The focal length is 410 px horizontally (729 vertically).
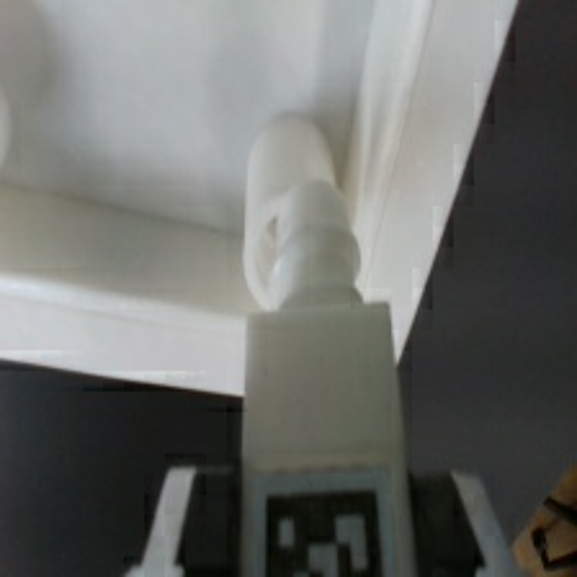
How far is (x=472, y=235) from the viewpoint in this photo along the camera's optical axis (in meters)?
0.170

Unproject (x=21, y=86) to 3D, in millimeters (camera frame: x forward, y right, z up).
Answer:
(136, -90, 37)

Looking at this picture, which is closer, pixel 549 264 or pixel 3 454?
pixel 549 264

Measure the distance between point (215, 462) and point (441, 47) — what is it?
0.181 meters

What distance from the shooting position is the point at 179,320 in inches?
5.65

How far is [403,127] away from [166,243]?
0.294 ft

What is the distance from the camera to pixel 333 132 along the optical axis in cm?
14.5

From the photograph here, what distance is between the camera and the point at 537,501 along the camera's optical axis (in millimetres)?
261

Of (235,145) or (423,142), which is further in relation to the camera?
(235,145)

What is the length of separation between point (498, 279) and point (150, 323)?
14.6 cm

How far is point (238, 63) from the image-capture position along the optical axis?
0.440 feet

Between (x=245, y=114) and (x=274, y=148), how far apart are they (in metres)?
0.015

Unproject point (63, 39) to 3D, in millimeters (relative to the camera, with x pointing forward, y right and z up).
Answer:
(130, -73, 44)

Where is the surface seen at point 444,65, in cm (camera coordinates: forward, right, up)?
(10.6, 3.9, 3.2)

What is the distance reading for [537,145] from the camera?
153 millimetres

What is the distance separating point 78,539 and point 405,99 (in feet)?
0.872

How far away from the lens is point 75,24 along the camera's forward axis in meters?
0.128

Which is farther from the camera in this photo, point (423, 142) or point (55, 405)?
point (55, 405)

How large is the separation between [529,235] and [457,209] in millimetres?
33

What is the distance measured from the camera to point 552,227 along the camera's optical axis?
169mm

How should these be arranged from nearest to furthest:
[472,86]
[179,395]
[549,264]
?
[472,86], [549,264], [179,395]

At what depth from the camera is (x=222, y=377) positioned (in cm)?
15.5

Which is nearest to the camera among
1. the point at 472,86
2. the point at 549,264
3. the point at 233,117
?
the point at 472,86
